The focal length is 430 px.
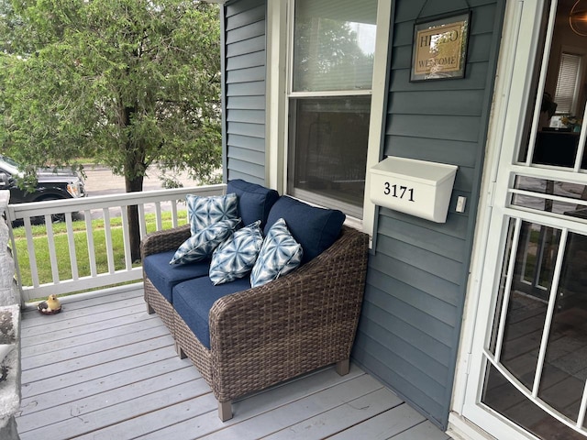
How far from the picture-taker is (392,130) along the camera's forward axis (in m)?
2.17

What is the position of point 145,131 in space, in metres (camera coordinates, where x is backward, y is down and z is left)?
(-5.31, -1.10, 1.84)

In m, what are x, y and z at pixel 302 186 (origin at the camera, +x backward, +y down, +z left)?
(-3.09, -0.24, -0.06)

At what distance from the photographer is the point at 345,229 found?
2.46 metres

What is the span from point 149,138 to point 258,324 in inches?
158

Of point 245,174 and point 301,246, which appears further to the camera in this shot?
point 245,174

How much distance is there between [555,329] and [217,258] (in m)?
1.71

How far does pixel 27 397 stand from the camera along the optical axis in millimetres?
2270

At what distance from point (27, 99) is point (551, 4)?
5.48 m

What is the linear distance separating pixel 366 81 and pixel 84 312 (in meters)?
2.58

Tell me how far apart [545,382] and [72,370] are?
96.0 inches

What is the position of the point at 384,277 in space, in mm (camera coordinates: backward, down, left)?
(-2338, 313, -499)

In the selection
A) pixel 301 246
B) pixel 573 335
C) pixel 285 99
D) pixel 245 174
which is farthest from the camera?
pixel 245 174

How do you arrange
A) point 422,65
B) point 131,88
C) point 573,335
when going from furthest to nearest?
1. point 131,88
2. point 422,65
3. point 573,335

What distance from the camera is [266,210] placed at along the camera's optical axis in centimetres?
284

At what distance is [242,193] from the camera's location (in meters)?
2.99

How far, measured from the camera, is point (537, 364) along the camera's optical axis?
1.75m

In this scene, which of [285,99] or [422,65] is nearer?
[422,65]

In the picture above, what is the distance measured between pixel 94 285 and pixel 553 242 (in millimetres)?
3229

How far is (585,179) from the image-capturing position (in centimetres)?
147

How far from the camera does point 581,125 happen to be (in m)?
1.47

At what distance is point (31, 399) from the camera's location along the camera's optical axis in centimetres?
225
